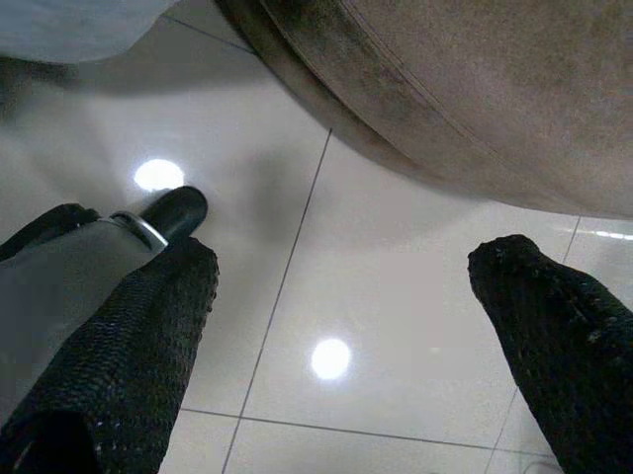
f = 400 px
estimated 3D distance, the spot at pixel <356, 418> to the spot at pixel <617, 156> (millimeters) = 603
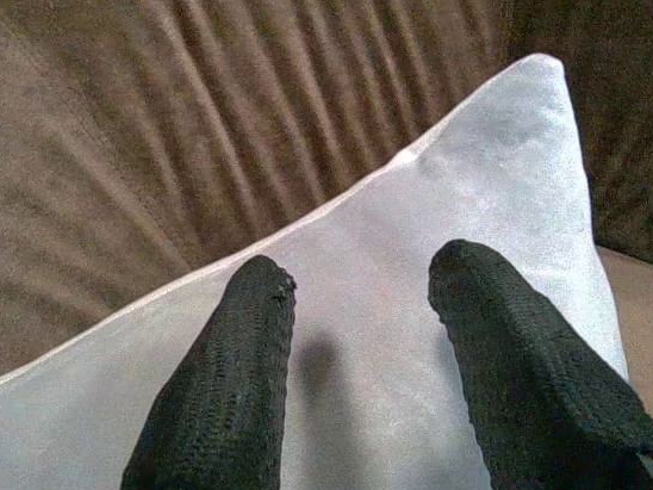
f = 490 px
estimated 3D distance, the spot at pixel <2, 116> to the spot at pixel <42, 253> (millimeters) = 106
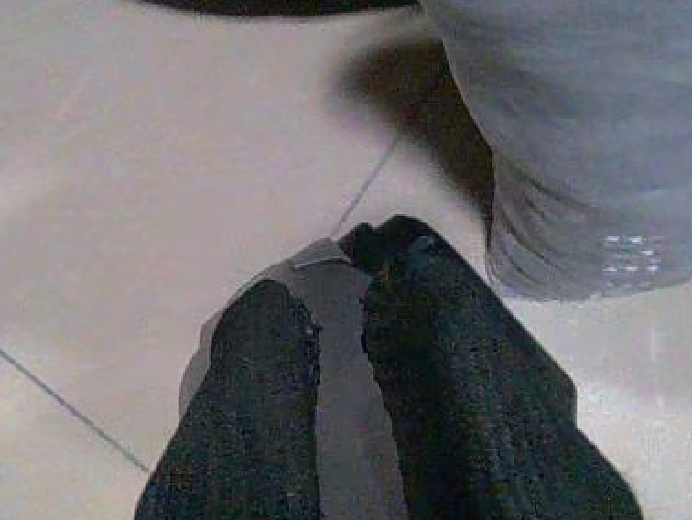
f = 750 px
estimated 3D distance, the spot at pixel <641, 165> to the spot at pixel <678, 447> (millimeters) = 305
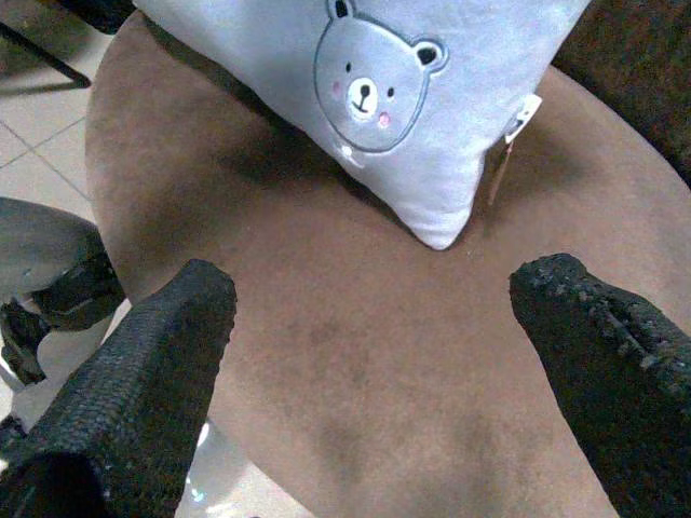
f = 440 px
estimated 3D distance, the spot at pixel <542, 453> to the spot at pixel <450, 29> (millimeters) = 229
